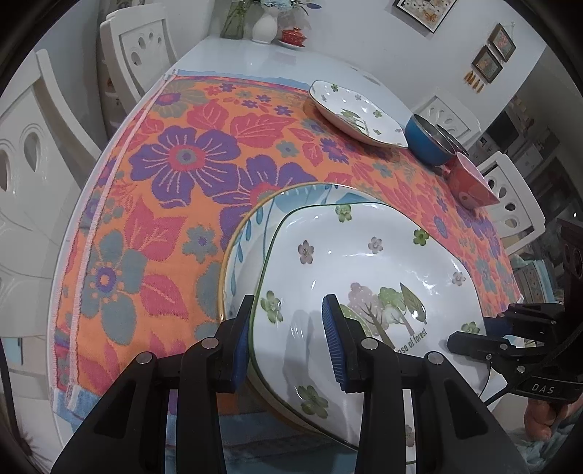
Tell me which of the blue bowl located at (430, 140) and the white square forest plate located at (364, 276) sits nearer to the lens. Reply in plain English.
Pretty sure it's the white square forest plate.
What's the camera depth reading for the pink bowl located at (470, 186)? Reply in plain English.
Somewhere near 12.2 in.
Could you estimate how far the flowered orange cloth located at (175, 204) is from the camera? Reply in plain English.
The flowered orange cloth located at (175, 204) sits about 6.4 in away.
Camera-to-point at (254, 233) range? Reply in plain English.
The depth is 5.7 in.
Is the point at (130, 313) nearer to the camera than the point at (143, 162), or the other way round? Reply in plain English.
I'd say the point at (130, 313).
